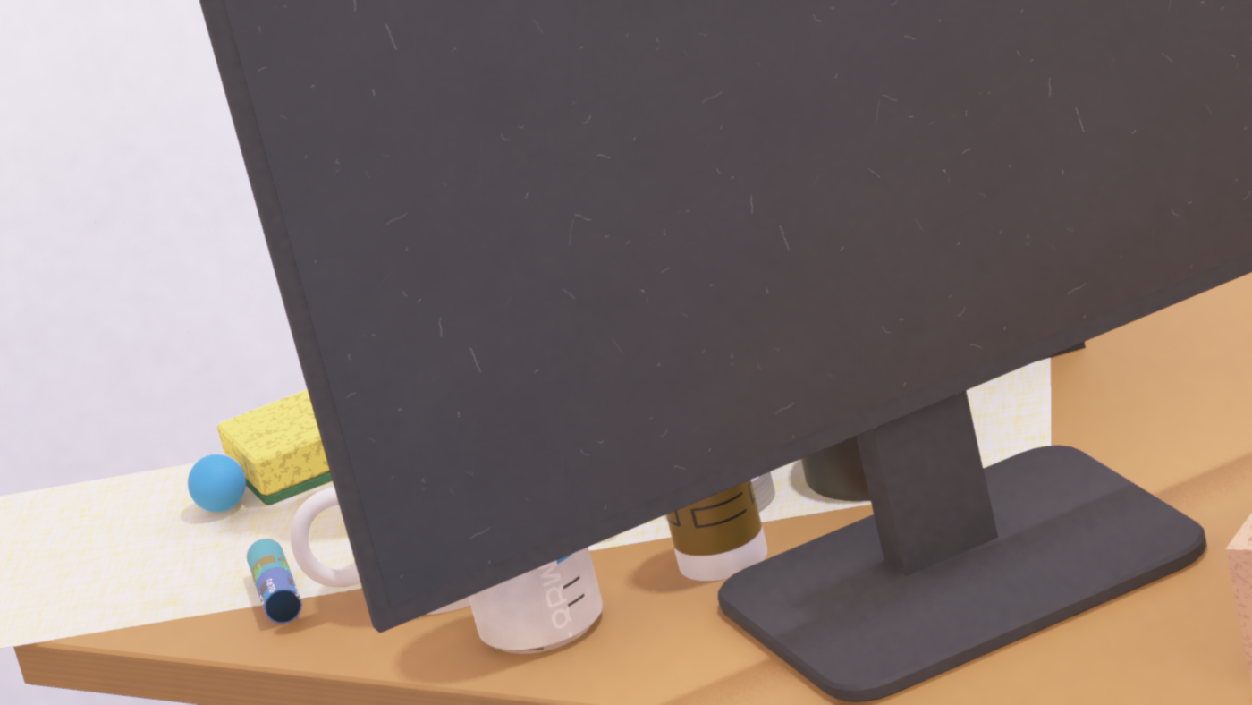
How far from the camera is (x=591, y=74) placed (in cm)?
231.7

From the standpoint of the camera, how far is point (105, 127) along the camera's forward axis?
313.3 centimetres

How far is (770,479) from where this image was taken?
262.5cm

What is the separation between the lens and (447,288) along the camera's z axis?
2.318 m

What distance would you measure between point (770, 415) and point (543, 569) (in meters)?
0.166

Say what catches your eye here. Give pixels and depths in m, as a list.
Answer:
- ball (216,483): 2.753 m
- monitor (738,283): 2.384 m

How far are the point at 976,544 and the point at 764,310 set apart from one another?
0.196 m

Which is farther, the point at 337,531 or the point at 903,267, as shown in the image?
the point at 337,531

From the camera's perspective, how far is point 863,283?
7.919 feet

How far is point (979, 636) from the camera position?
2.411 meters

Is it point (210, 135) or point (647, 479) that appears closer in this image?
point (647, 479)

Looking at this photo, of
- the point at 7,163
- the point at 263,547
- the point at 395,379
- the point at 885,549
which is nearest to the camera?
the point at 395,379

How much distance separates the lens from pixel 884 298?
242.1 centimetres

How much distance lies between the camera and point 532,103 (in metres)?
2.308

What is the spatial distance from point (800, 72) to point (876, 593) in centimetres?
28.8

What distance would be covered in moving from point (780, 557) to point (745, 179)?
0.258 meters

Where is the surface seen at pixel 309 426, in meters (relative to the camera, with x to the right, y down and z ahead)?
(-0.182, 0.043, 2.780)

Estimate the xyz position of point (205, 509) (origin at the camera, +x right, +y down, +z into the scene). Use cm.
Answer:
(-24.1, 9.0, 276.5)
